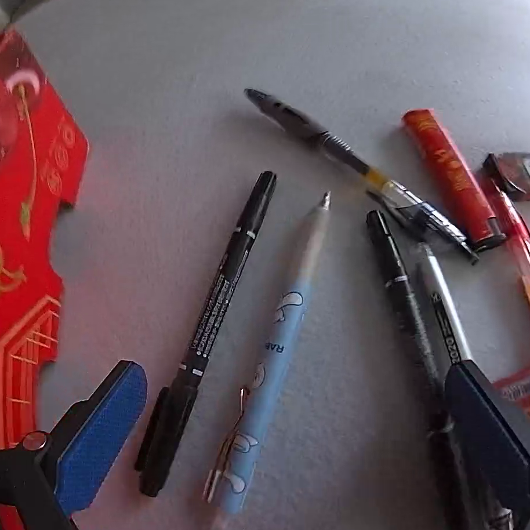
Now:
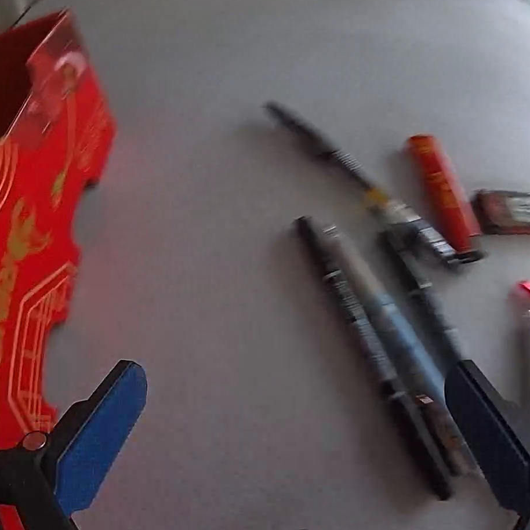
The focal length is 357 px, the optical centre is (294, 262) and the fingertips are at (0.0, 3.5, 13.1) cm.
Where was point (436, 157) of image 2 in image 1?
[438, 133]
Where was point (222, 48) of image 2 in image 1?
[194, 43]
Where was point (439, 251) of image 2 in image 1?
[452, 237]
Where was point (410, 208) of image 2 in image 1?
[414, 190]
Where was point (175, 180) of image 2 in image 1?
[156, 189]
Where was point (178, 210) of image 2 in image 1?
[161, 221]
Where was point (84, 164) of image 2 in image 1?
[55, 187]
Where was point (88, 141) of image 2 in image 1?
[55, 161]
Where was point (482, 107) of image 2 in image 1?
[475, 70]
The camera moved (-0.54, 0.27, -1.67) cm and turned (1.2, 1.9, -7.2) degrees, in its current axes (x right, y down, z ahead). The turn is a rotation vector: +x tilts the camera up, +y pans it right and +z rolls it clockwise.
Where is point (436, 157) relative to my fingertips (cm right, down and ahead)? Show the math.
Match in image 1: (438, 133)
Lens distortion: too large to triangulate
Depth: about 17.2 cm
Right of the camera: about 7.5 cm
Down from the camera: about -5.5 cm
Offset = (right, down, depth) - fingertips = (7.5, -5.5, 17.2) - (0.0, 3.5, 13.1) = (7.5, -9.0, 4.1) cm
Between the fingers? no
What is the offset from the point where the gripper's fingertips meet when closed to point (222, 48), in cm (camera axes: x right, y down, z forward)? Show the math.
Match in image 1: (194, 43)
Lens distortion: too large to triangulate
Depth: about 21.6 cm
Right of the camera: about -5.1 cm
Down from the camera: about -15.1 cm
Offset = (right, down, depth) - fingertips = (-5.1, -15.1, 21.6) - (0.0, 3.5, 13.1) = (-5.1, -18.6, 8.5) cm
Between the fingers? no
